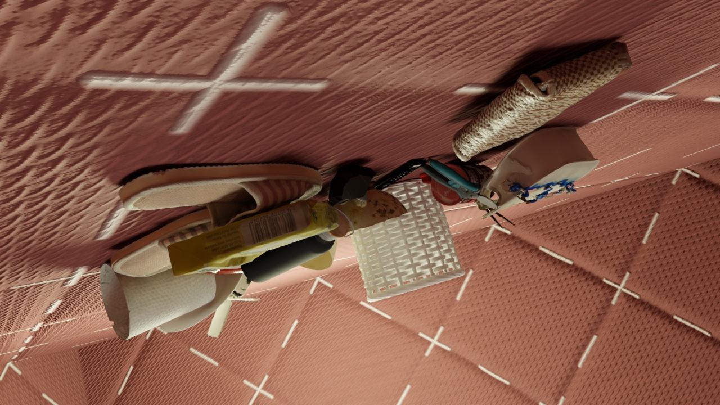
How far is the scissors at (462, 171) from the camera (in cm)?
82.3
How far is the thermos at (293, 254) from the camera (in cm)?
74.9
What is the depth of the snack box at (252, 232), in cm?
62.6
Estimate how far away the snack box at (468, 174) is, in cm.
91.1
